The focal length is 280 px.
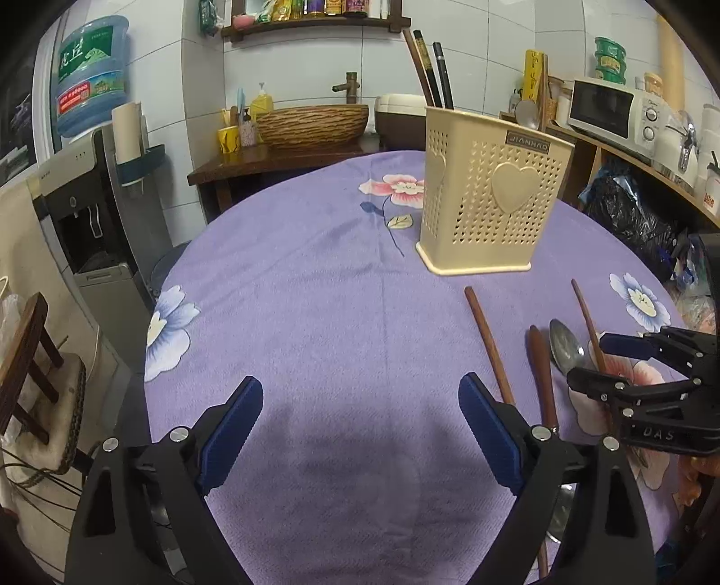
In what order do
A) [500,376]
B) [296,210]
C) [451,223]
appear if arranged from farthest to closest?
[296,210] → [451,223] → [500,376]

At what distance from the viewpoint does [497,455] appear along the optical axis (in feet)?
0.237

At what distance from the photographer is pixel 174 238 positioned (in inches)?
33.49

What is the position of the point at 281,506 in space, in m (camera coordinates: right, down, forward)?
(-0.042, 0.108, 0.112)

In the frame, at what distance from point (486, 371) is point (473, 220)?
5.24 inches

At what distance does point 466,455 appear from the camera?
13.6 cm

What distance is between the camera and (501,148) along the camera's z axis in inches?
7.02

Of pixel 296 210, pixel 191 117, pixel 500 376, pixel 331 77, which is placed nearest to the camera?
pixel 500 376

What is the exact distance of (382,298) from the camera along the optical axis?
0.236 m

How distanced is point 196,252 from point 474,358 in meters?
0.319

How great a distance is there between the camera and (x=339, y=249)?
291 millimetres

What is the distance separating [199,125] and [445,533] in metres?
1.108

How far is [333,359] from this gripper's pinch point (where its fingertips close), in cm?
6.0

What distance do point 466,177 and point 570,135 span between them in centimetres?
96.4

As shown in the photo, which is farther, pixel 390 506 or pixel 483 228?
pixel 483 228

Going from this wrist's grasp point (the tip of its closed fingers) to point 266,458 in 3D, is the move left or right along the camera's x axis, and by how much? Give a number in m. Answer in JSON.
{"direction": "left", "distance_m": 0.054}

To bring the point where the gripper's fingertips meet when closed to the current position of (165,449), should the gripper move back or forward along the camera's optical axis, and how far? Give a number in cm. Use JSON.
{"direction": "back", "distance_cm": 7.4}

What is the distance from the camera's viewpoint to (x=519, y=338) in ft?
0.664

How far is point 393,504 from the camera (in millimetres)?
116

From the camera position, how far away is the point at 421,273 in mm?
263

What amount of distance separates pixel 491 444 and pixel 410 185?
46.0 cm

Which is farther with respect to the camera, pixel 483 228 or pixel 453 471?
pixel 483 228

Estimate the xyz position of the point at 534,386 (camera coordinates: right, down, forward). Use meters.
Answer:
(0.128, 0.062, 0.167)

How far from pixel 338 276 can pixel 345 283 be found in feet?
0.040

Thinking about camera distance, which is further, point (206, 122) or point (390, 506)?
point (206, 122)

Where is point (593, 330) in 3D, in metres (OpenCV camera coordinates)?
(0.232, 0.029, 0.202)

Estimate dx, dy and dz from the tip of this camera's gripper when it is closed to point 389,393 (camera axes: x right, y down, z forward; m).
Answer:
(0.018, 0.023, 0.038)
